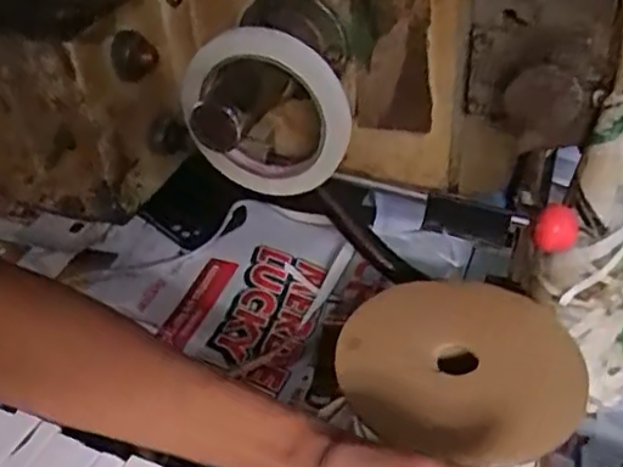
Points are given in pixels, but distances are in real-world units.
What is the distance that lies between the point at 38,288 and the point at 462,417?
0.812ft

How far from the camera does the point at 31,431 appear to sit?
1.290 feet

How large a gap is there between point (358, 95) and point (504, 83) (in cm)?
9.2

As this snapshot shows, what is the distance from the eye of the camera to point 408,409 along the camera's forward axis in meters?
0.429

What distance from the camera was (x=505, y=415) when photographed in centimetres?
41.3

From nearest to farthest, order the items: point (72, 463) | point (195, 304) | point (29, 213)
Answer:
point (72, 463)
point (195, 304)
point (29, 213)

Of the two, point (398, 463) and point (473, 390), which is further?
point (473, 390)

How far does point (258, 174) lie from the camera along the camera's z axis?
44.5cm

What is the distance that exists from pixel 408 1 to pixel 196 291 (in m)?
0.381

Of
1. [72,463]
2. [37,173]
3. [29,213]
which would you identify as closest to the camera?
[72,463]

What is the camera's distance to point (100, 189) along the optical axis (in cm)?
45.7

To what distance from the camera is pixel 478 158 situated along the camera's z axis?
0.475 metres

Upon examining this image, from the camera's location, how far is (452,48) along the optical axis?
41.4 centimetres

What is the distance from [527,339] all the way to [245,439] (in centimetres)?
18.9

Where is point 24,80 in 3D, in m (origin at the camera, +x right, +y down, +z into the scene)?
(-0.170, -0.090, 0.422)

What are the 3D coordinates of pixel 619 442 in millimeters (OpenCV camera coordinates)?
(219, 149, 524)

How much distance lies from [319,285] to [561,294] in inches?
9.90

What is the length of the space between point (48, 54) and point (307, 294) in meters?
0.337

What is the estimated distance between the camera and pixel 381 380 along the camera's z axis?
1.431ft

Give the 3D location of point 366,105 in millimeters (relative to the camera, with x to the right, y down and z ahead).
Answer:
(34, -80, 451)

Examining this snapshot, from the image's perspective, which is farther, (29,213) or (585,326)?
(29,213)

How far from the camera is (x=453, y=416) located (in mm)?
422

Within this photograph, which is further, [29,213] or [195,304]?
[29,213]
